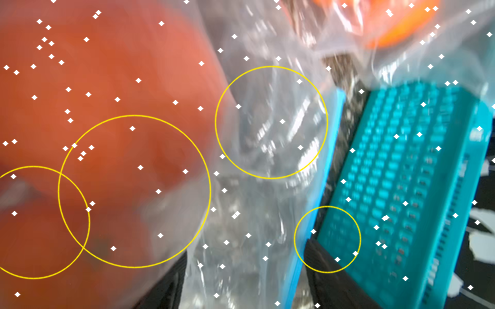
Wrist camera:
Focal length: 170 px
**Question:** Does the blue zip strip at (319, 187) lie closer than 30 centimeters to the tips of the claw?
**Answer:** yes

